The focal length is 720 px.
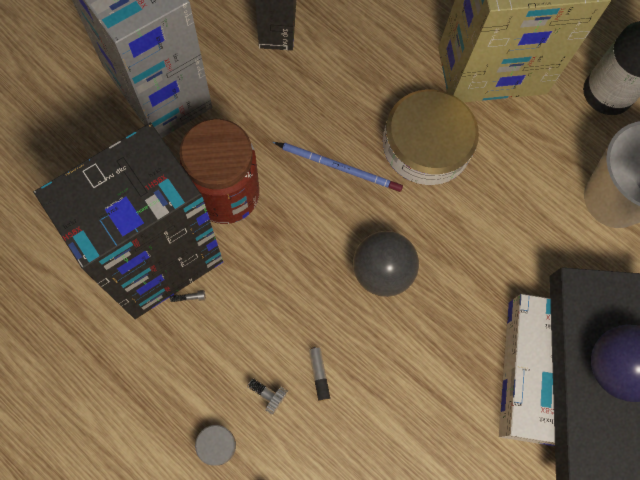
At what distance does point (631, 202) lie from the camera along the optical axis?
0.590 m

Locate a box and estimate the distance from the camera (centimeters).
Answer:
(134, 221), 47.3 centimeters

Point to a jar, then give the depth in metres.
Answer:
[222, 169], 0.564 metres

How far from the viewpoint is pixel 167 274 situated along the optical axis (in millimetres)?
575

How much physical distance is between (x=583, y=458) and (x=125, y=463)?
360 mm

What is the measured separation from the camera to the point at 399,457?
0.597 metres

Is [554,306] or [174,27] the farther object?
[554,306]

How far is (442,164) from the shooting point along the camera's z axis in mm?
641

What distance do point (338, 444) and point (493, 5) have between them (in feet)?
1.228

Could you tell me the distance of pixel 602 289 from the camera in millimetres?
580

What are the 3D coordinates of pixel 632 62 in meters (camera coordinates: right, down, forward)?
(0.272, -0.154, 0.624)

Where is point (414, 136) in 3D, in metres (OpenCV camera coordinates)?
(0.085, -0.093, 0.648)

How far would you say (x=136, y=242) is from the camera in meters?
0.482

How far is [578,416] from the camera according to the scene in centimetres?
54.8

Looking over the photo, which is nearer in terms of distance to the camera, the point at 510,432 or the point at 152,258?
the point at 152,258

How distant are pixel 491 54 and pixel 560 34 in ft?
0.190

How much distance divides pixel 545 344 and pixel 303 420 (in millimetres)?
211

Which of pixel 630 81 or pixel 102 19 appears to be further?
pixel 630 81

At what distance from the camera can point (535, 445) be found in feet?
1.982
